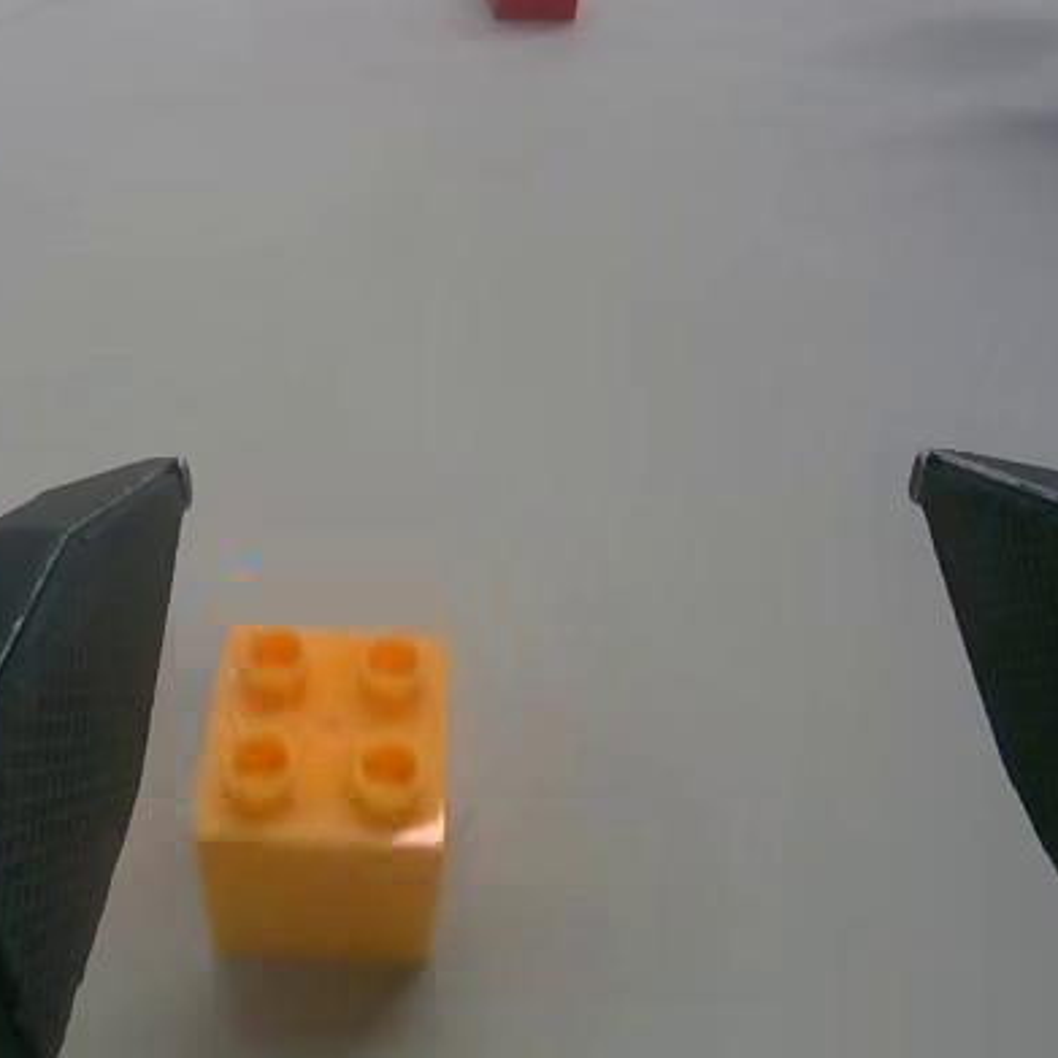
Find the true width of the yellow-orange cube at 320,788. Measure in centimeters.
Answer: 3.0 cm
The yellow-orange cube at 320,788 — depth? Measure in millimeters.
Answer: 131 mm
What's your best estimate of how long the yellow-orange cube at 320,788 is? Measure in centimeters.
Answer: 4.3 cm
